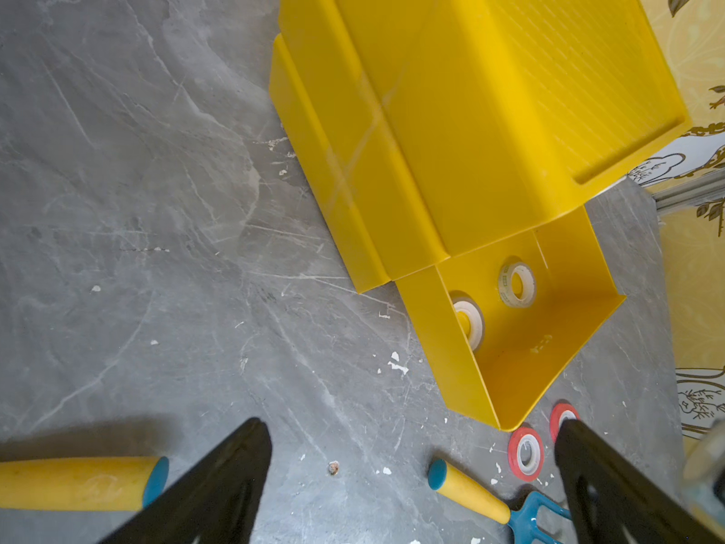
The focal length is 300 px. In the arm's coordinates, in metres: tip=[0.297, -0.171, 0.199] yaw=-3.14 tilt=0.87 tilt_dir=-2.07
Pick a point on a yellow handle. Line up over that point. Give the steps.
Yellow handle: at (450, 482)
Going straight down, the gripper lands at: (296, 382)
Offset right in the image ≈ 0.142 m
Offset up in the image ≈ -0.088 m
Image right, in the arm's axes = (cos(yaw), sin(yaw)) = (cos(-3.14), sin(-3.14)) = (-1.000, -0.002)
Image up, in the arm's axes = (-sin(yaw), cos(yaw)) = (0.002, -1.000)
Move = offset right × image right + offset up × image up = 0.142 × (-1.000, -0.002) + (-0.088) × (0.002, -1.000) = (-0.142, 0.088) m
New position = tip + move = (0.297, -0.171) + (-0.142, 0.088) = (0.155, -0.083) m
Distance to move = √((-0.142)² + 0.088²) = 0.167 m
Lined up to begin with (within 0.02 m)? 0.167 ≥ 0.02, so no
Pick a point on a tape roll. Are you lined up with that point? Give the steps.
Tape roll: at (525, 437)
Going straight down, the gripper lands at: (296, 382)
Offset right in the image ≈ 0.268 m
Offset up in the image ≈ -0.070 m
Image right, in the arm's axes = (cos(yaw), sin(yaw)) = (cos(-3.14), sin(-3.14)) = (-1.000, -0.002)
Image up, in the arm's axes = (-sin(yaw), cos(yaw)) = (0.002, -1.000)
Move = offset right × image right + offset up × image up = 0.268 × (-1.000, -0.002) + (-0.070) × (0.002, -1.000) = (-0.268, 0.069) m
New position = tip + move = (0.297, -0.171) + (-0.268, 0.069) = (0.029, -0.102) m
Distance to move = √((-0.268)² + 0.069²) = 0.277 m
Lined up (within 0.02 m)? 0.277 ≥ 0.02, so no
